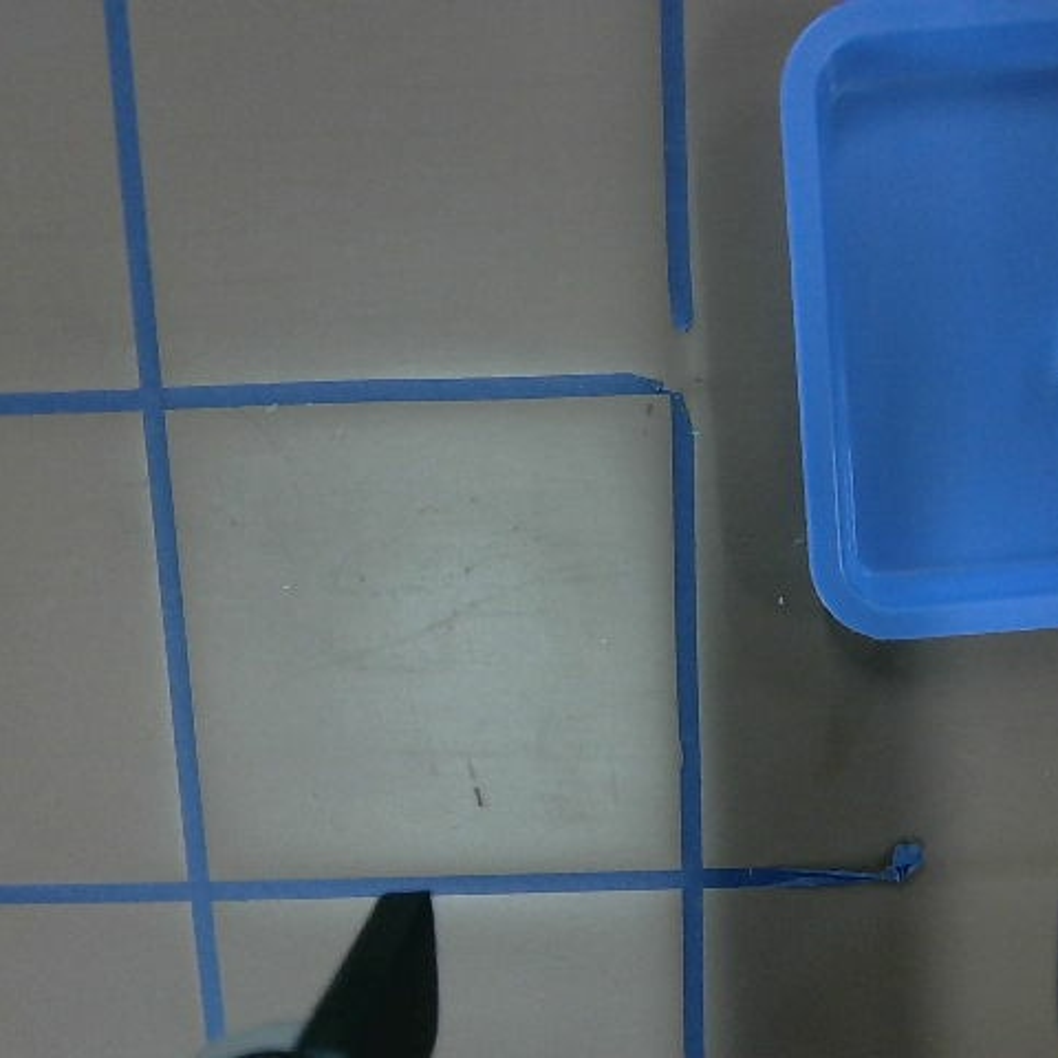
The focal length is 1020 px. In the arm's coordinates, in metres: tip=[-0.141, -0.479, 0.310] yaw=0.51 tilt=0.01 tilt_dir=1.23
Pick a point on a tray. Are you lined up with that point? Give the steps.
Tray: at (999, 175)
Where the gripper would land: (700, 583)
Error right in the picture ≈ 0.135 m
Error up in the picture ≈ 0.180 m
Picture right, in the arm's axes = (cos(yaw), sin(yaw)) = (cos(0.51), sin(0.51)) = (0.873, 0.488)
Picture up, in the arm's axes = (-sin(yaw), cos(yaw)) = (-0.488, 0.873)
Move = error right * picture right + error up * picture up = 0.135 * (0.873, 0.488) + 0.180 * (-0.488, 0.873) = (0.030, 0.223) m
Target = tip + move = (-0.141, -0.479) + (0.030, 0.223) = (-0.111, -0.256) m
Length of the move = sqrt(0.030^2 + 0.223^2) = 0.225 m
Lined up (within 0.02 m)? 0.225 >= 0.02, so no
